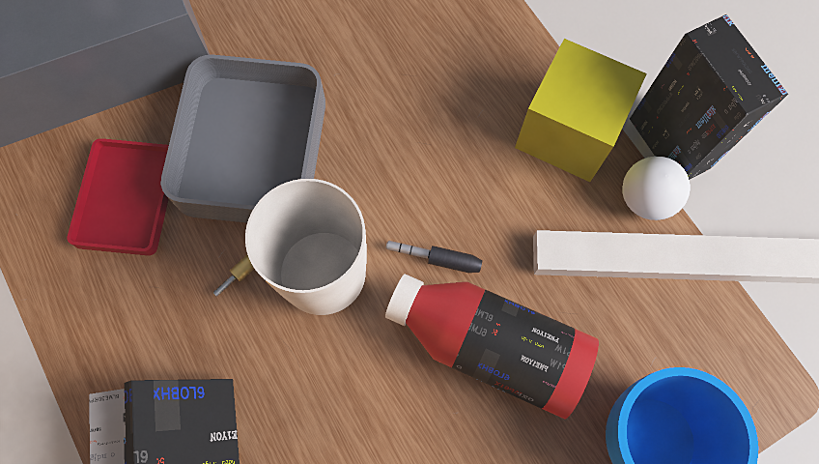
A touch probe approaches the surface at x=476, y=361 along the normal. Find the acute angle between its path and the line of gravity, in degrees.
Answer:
around 48 degrees
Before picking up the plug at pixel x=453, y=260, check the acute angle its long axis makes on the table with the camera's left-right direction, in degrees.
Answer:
around 13 degrees
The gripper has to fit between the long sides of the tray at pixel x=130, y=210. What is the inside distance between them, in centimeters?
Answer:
around 5.4 centimetres
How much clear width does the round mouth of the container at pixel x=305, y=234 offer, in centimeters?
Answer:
around 6.4 centimetres
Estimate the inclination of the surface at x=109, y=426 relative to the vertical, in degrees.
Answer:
around 90 degrees
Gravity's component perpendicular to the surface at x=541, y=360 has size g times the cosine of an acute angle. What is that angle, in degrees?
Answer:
around 11 degrees
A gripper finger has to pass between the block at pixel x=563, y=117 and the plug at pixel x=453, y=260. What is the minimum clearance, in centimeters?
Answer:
around 8.8 centimetres
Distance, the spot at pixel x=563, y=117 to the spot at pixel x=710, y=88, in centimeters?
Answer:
around 8.6 centimetres
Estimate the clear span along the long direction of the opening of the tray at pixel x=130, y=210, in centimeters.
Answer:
around 7.4 centimetres
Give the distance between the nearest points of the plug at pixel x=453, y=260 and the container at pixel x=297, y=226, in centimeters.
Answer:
around 1.6 centimetres
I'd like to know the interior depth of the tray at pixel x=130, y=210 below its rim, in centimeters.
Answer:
around 0.8 centimetres
